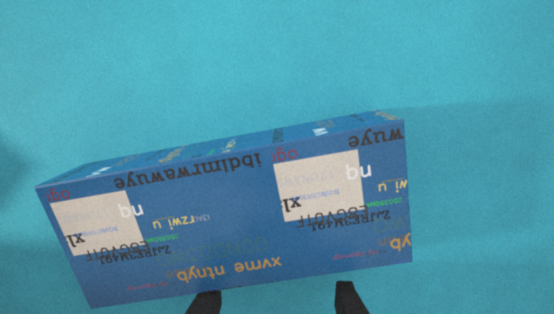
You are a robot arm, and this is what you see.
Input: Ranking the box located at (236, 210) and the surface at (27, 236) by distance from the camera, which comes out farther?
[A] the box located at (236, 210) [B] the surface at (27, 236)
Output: [B] the surface at (27, 236)
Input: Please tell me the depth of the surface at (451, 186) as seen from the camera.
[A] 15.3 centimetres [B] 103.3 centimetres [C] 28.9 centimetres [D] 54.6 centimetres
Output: [A] 15.3 centimetres
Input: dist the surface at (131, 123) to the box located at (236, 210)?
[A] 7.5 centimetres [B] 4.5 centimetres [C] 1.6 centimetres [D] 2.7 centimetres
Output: [A] 7.5 centimetres
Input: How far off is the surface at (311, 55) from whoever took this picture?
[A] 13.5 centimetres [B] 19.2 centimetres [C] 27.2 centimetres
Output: [A] 13.5 centimetres
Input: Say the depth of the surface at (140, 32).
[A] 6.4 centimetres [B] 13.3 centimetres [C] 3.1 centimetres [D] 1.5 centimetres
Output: [B] 13.3 centimetres
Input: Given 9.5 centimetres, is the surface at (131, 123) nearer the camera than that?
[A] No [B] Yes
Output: [A] No
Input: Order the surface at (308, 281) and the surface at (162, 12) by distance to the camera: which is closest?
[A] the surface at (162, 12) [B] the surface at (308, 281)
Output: [A] the surface at (162, 12)
